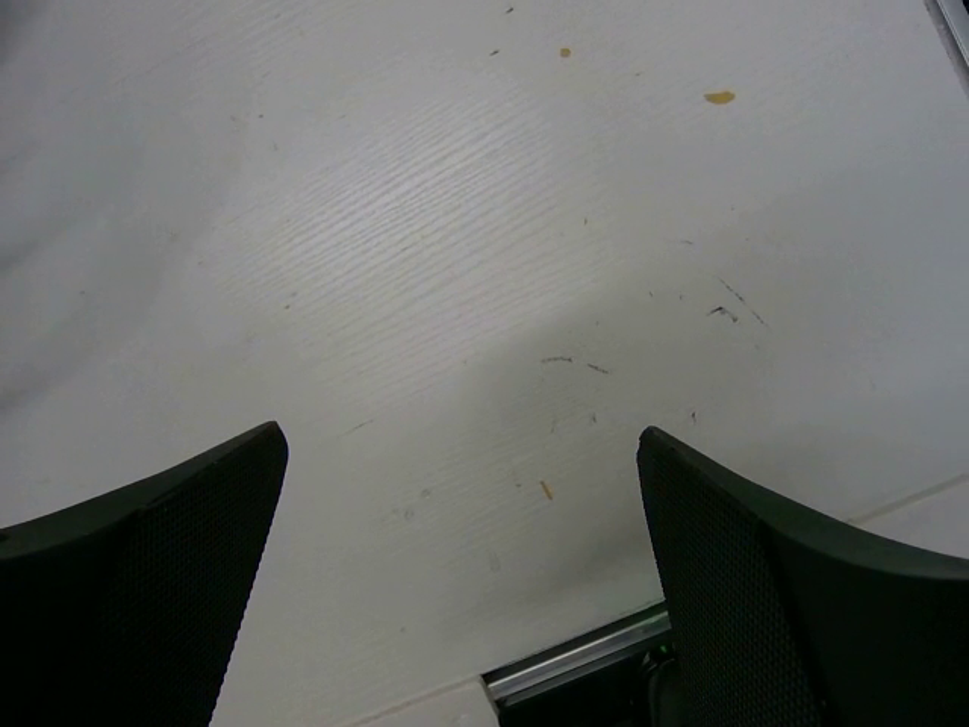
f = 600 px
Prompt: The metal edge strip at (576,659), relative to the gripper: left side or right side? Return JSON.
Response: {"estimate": "right"}

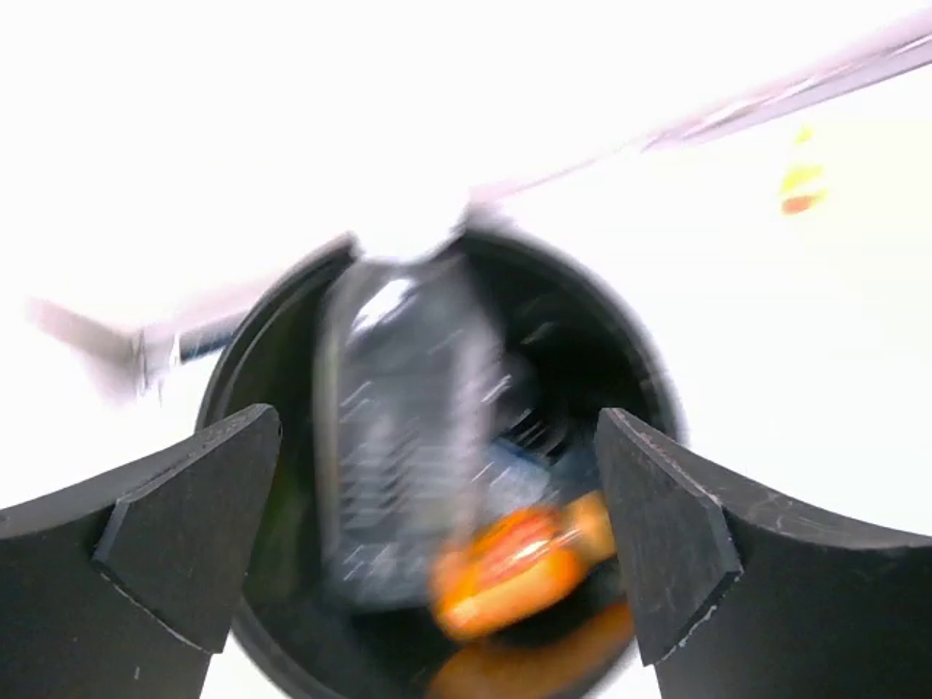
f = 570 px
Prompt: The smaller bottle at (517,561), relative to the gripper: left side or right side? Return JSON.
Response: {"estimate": "right"}

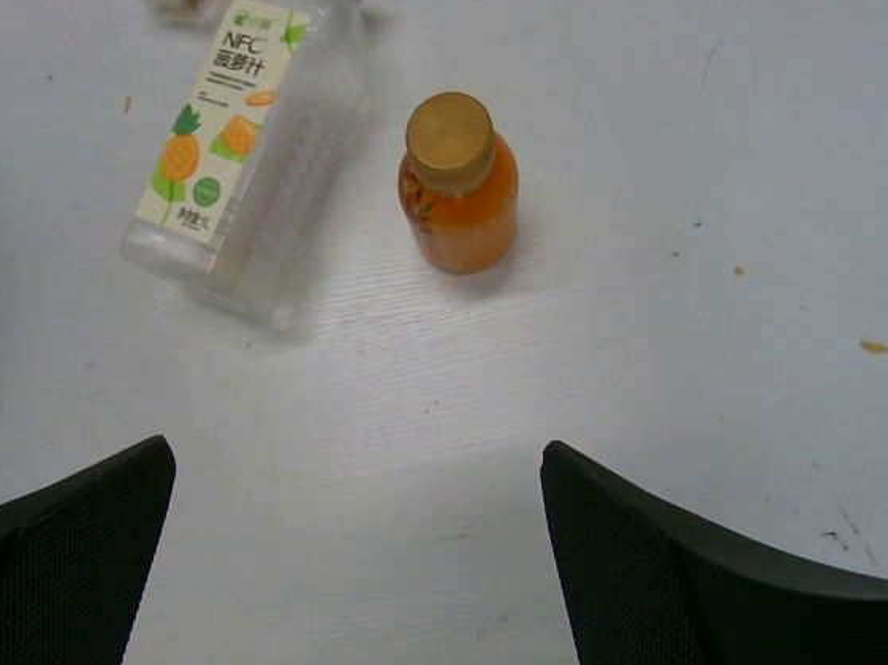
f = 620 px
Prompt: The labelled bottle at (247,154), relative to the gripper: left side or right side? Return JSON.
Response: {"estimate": "left"}

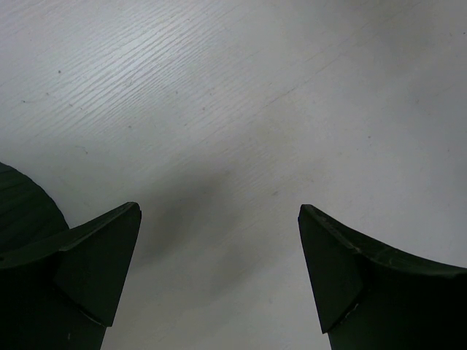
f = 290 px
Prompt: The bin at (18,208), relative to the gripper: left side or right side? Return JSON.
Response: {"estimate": "left"}

